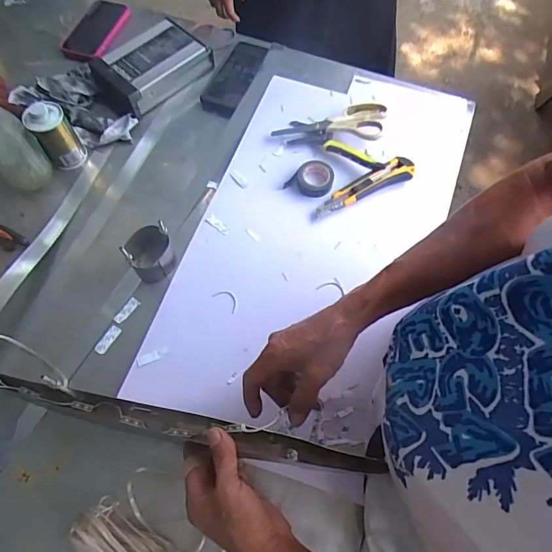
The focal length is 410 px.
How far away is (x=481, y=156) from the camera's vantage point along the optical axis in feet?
5.474

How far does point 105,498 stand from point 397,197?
557 millimetres

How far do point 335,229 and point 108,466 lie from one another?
16.69 inches

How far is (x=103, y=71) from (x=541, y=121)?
1704mm

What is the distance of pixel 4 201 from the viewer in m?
0.619

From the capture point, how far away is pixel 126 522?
44.6 centimetres

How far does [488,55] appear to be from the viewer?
74.01 inches

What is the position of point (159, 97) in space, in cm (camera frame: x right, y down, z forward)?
(-20.7, -31.8, 73.2)

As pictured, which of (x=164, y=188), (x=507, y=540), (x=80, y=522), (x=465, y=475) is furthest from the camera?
(x=164, y=188)

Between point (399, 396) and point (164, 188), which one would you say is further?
point (164, 188)

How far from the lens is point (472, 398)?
0.285 metres

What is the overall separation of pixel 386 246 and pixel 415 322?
0.257m

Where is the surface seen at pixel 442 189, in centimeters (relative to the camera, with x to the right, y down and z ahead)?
(25.6, -13.3, 63.2)

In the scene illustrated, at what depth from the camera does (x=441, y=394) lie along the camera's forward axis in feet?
1.009

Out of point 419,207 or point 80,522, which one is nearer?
point 80,522

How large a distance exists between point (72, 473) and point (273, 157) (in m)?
0.518

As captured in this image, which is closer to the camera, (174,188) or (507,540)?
(507,540)

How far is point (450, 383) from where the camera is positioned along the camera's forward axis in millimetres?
303

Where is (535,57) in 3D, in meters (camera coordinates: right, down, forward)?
(1.178, -0.991, 1.869)

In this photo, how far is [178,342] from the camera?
20.92 inches

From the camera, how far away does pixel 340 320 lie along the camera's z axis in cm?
39.7

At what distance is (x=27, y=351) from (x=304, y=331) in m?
0.371

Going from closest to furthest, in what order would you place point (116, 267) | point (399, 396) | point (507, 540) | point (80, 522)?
1. point (507, 540)
2. point (399, 396)
3. point (80, 522)
4. point (116, 267)
